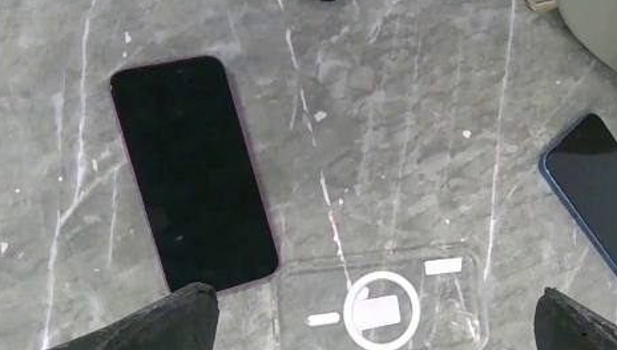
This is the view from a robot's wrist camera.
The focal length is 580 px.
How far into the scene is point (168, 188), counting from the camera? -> 37.0 centimeters
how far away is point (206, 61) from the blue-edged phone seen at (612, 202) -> 33.0 centimeters
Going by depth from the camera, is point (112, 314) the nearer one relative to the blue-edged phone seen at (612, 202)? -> yes
